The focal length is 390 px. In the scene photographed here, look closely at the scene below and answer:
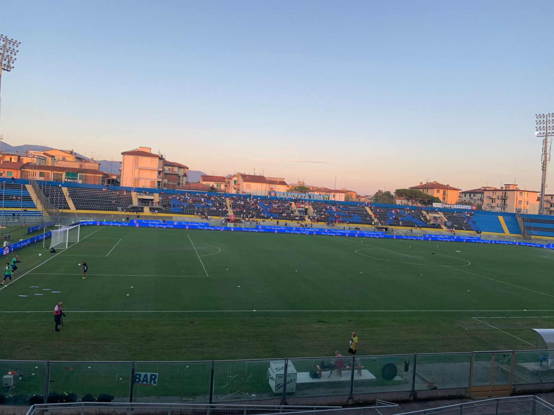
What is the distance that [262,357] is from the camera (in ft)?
45.8

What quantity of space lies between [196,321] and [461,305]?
15.6 m

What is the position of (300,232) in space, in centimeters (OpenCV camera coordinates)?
(379, 402, 6184)

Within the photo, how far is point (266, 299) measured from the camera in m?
21.8

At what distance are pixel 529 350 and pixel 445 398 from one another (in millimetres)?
2874

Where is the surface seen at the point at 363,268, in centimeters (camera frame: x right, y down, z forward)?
(744, 524, 3359)

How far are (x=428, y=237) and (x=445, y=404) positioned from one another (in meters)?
55.5

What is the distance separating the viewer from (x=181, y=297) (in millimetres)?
21438

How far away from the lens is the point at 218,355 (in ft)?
45.6

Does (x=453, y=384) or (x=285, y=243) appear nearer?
(x=453, y=384)

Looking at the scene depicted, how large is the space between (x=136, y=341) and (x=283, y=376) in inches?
277

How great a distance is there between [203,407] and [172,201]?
65.1 metres

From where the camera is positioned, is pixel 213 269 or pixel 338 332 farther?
pixel 213 269

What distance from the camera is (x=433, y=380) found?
37.4 ft

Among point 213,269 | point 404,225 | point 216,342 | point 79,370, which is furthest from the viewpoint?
point 404,225

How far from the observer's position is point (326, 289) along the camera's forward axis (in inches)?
992

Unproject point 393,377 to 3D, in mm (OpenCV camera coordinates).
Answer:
(3285, 4793, 11008)

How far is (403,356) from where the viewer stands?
10.9 m

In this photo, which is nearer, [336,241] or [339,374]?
[339,374]

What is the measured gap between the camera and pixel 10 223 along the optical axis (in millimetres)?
42125

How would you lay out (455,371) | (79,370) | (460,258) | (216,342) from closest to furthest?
1. (79,370)
2. (455,371)
3. (216,342)
4. (460,258)

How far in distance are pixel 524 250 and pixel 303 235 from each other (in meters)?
31.4

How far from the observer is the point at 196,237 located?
49.0m
